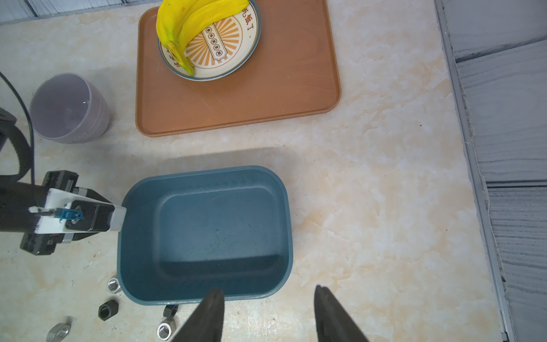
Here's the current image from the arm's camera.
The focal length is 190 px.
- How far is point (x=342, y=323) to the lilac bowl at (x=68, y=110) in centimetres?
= 52.1
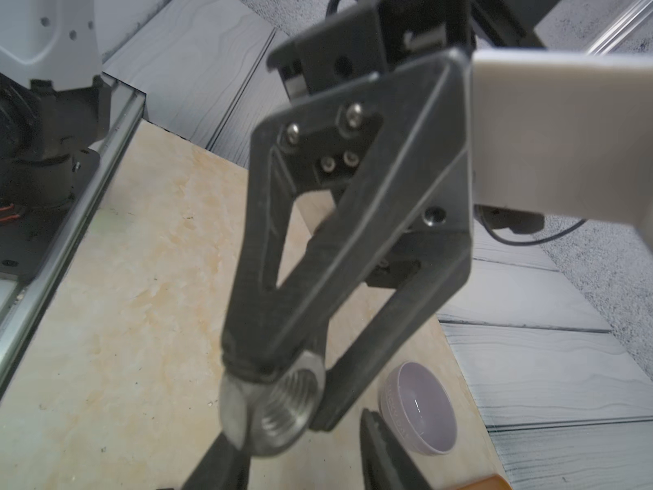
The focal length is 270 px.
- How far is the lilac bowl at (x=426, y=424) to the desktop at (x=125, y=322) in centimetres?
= 41.6
